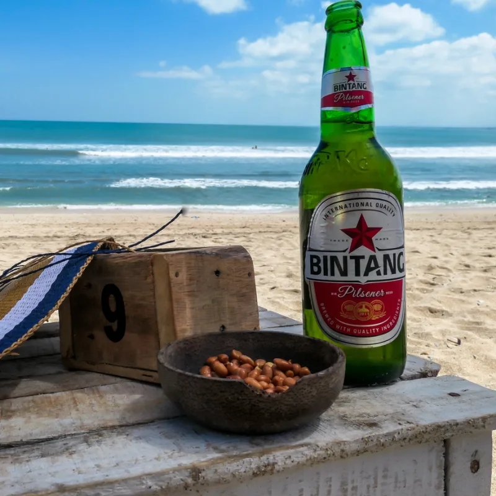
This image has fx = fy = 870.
Operator: Looking at this photo, is the roasted peanut in bowl @ (251, 379) farther from the camera than the wooden crate? Write 1 for yes and 0 for no.
Robot: 0
Operator: The beer bottle label @ (357, 267) is how far from the camera, in m? Leave out the unit.
Robot: 0.609
Operator: Compute the depth of the bottle neck in camera coordinates. (Unit: m) Leave out the unit.
Robot: 0.626
Operator: Tell me the distance from the viewpoint to point (115, 265). (Unit: m) Leave out the unit.
Robot: 0.684
Operator: depth of point (158, 400)
(Unit: m) Leave out the unit.
Robot: 0.608
Operator: camera to point (346, 155) distance pls
(Unit: m) Leave out the unit.
Robot: 0.634
Operator: What's the depth of point (145, 334) in this frame, in m? Leave out the unit.
Robot: 0.670
